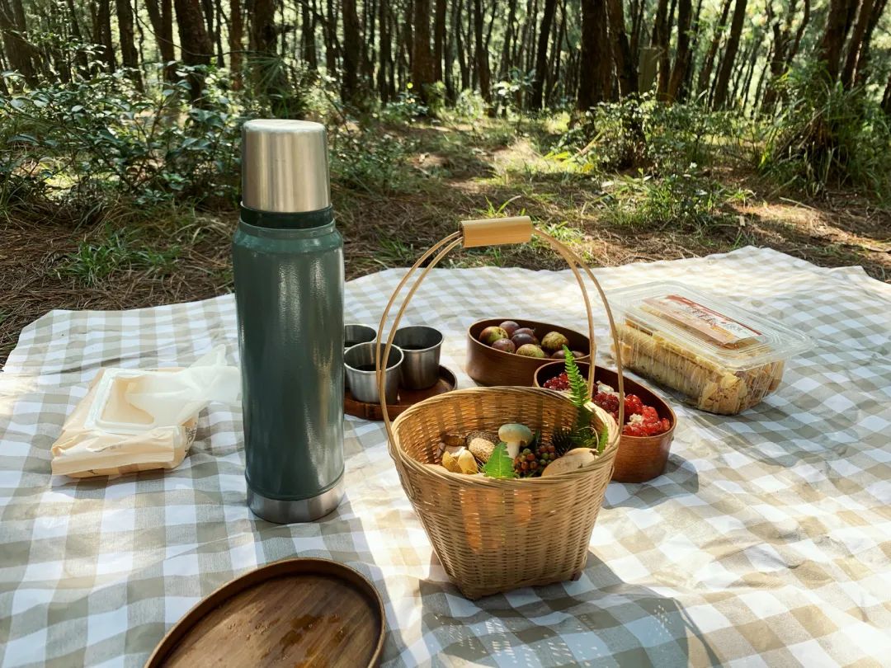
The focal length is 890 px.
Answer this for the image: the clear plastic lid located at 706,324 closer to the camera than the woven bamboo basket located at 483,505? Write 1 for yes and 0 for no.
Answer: 0
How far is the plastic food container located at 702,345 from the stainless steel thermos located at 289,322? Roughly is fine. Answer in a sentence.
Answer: Taking depth into account, the plastic food container located at 702,345 and the stainless steel thermos located at 289,322 are 21 inches apart.
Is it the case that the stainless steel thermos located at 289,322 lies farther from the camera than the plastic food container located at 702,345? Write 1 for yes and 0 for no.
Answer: 0
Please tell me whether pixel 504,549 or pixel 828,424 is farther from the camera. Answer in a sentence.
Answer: Comparing pixel 504,549 with pixel 828,424, the object at greater depth is pixel 828,424.
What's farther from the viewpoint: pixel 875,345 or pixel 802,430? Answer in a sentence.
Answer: Looking at pixel 875,345 and pixel 802,430, the one further back is pixel 875,345.
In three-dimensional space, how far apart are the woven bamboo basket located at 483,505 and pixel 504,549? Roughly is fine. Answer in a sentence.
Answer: Measured point to point, the woven bamboo basket located at 483,505 and pixel 504,549 are 2 inches apart.
